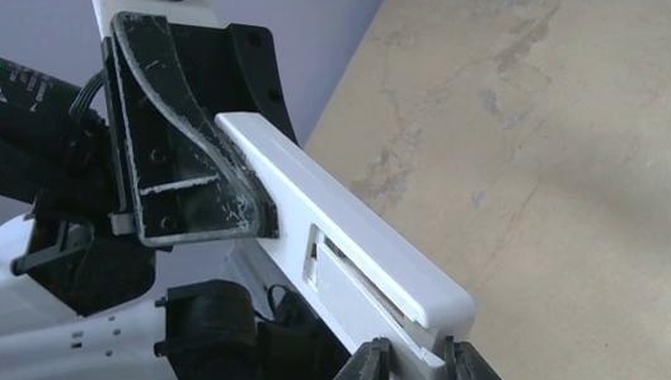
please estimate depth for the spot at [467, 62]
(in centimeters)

53.6 cm

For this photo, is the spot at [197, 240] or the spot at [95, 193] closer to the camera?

the spot at [197, 240]

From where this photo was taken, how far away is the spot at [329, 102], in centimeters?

74.0 cm

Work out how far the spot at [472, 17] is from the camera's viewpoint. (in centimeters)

55.6 cm

